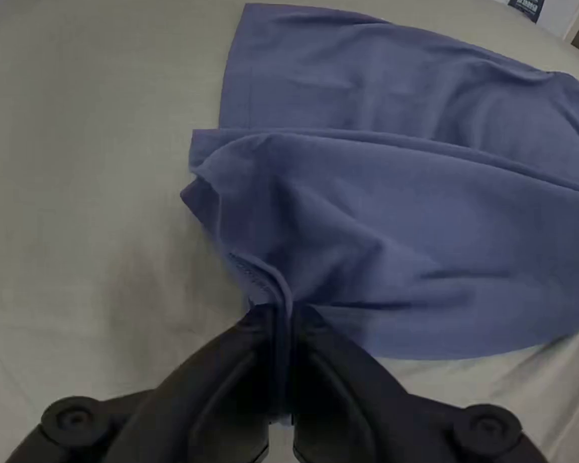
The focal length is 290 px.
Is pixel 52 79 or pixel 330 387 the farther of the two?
pixel 52 79

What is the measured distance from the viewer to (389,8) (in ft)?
0.979

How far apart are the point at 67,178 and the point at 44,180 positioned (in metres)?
0.019

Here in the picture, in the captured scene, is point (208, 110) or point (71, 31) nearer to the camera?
point (208, 110)

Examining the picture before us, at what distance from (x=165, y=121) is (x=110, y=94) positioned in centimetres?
6.4

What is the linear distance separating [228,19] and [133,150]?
189 millimetres

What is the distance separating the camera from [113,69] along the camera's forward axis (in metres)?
0.182

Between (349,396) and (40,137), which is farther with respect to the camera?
(40,137)

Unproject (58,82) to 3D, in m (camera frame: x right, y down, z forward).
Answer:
(-0.207, -0.123, 0.173)

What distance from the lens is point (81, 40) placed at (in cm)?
20.3

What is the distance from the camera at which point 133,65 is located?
18.5cm

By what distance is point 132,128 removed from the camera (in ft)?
0.514

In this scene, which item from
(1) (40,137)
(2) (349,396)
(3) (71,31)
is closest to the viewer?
(2) (349,396)

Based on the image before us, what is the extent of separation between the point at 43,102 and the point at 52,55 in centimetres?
9.5

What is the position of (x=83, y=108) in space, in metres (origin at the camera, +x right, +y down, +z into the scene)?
(-0.154, -0.086, 0.161)

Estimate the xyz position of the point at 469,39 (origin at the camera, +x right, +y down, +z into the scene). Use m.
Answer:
(0.267, -0.266, 0.293)

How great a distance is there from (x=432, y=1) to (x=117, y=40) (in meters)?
0.531

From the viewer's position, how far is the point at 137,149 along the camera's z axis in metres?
0.150

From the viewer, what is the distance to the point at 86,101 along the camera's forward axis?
16.4cm

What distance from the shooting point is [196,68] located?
7.37 inches

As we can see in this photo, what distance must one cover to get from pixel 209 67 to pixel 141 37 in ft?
0.335

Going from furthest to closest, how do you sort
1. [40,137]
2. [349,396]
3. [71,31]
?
[71,31] → [40,137] → [349,396]

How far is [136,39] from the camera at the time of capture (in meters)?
0.204
